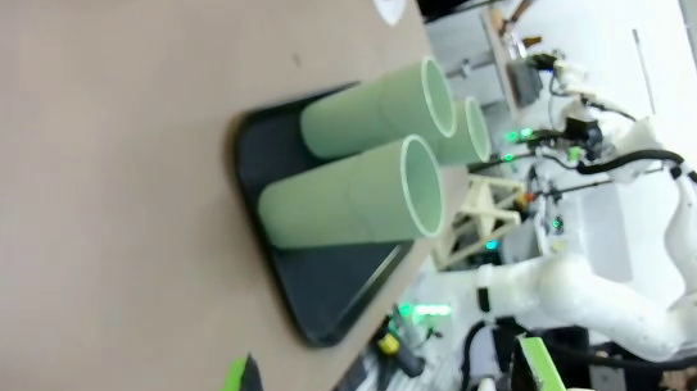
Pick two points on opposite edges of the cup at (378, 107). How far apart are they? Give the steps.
True size ≈ 17.1 cm
Endpoints: (301, 123), (449, 94)
Size in the image = √((449 − 301)² + (123 − 94)²) = 151 px
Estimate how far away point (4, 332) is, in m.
0.219
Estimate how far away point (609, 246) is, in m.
2.143
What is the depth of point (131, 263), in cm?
31.5
